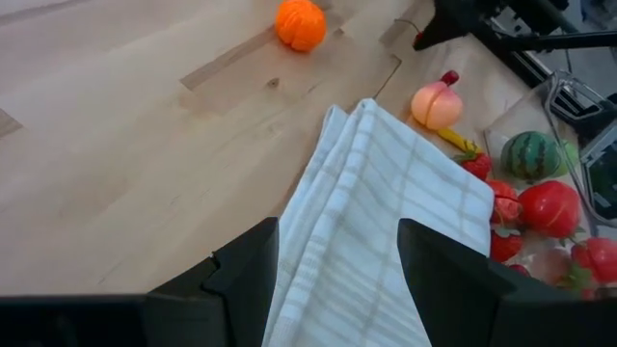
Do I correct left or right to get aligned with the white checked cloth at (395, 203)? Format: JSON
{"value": "right"}
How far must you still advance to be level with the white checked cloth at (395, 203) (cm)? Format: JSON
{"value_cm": 13.0}
